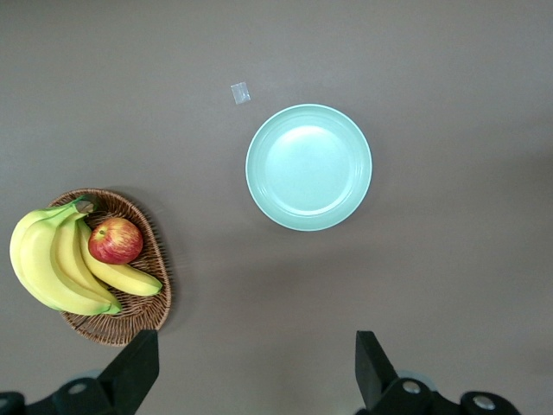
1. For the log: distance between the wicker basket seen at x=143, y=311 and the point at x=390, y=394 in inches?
Close to 21.3 inches.
